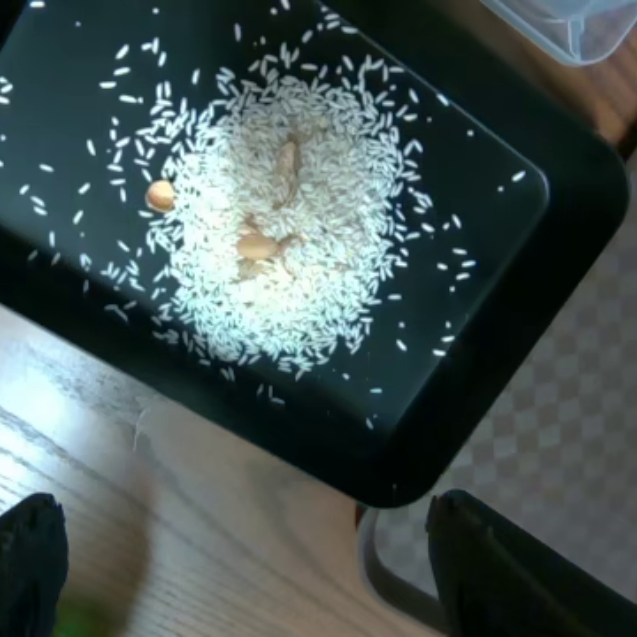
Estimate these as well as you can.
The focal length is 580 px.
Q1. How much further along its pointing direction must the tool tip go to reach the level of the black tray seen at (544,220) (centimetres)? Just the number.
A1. 20.3

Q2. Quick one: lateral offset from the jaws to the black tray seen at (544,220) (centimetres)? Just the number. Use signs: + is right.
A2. +14.8

